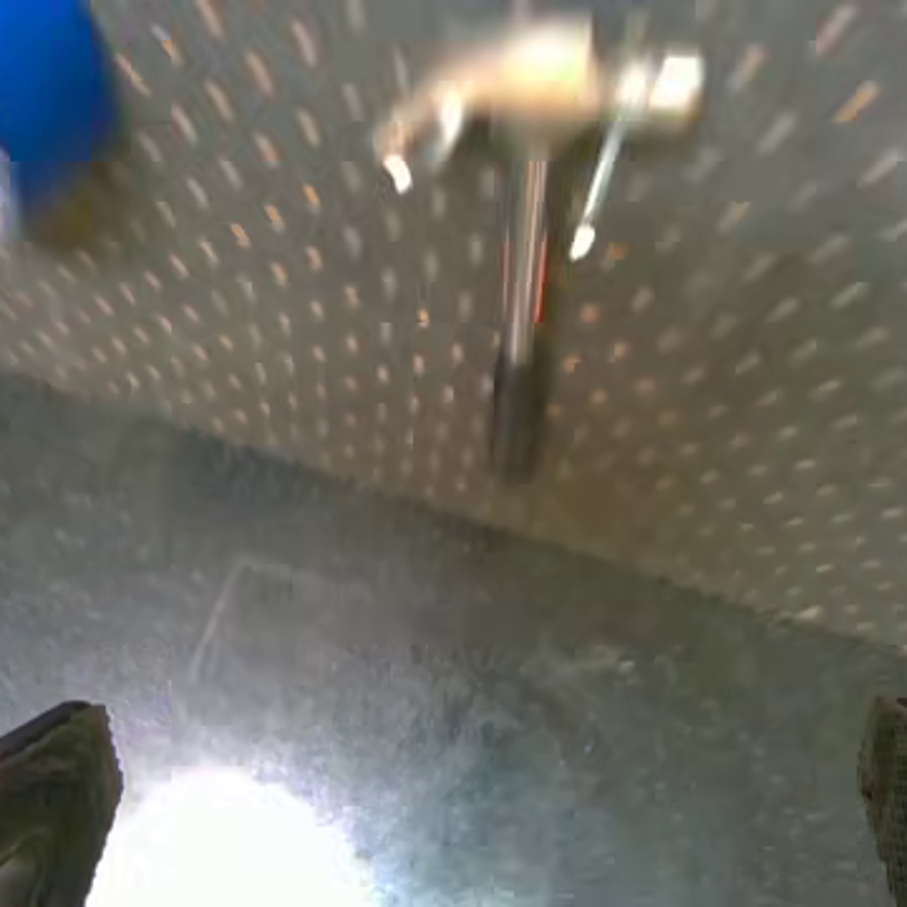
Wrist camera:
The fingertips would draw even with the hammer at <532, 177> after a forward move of 13.9 cm.
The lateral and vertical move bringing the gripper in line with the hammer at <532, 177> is 0.8 cm to the right and 3.9 cm up.
